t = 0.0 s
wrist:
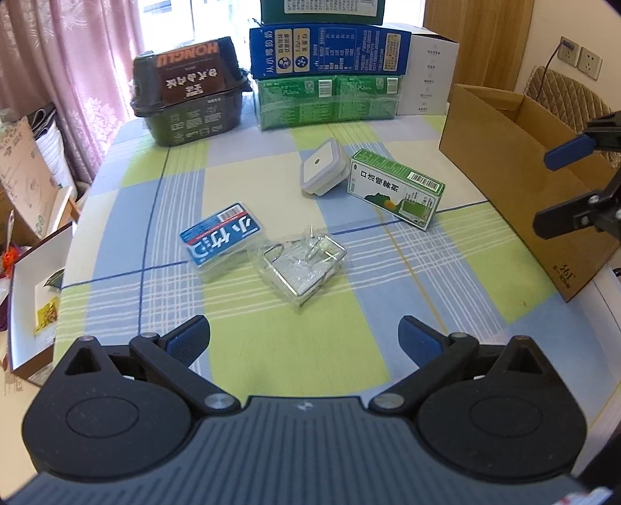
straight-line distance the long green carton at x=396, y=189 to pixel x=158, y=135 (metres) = 0.408
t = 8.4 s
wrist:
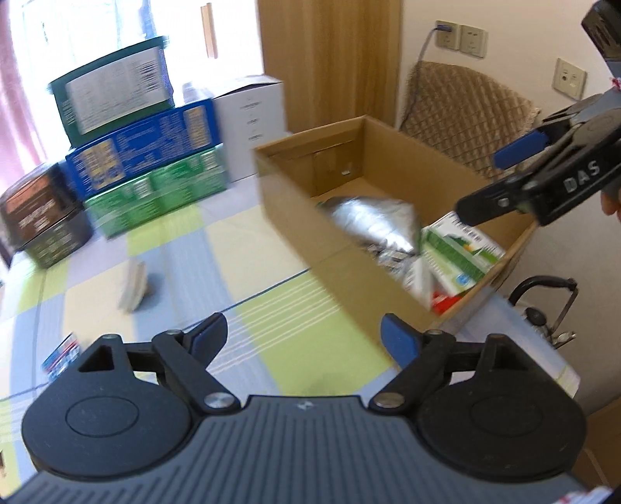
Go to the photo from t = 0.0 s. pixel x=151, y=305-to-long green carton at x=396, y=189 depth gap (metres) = 0.056
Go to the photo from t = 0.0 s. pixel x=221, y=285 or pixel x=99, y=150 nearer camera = pixel x=221, y=285
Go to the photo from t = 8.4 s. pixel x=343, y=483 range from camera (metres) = 0.038
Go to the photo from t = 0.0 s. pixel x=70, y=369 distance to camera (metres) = 0.062
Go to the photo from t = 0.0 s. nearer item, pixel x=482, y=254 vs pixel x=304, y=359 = pixel x=304, y=359
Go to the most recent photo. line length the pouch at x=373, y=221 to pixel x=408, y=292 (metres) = 0.188
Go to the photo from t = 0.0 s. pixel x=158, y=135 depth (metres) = 0.439
